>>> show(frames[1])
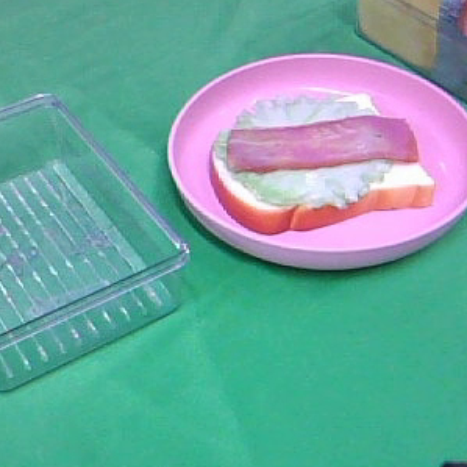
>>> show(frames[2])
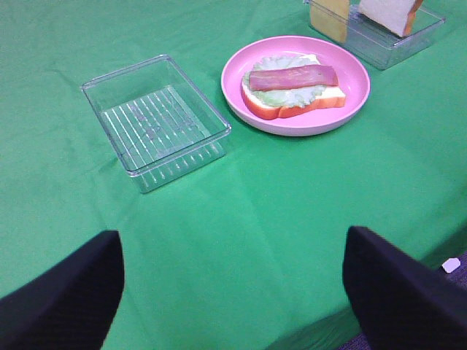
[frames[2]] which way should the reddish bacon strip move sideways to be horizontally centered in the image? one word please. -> left
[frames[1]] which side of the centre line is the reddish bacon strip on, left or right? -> right
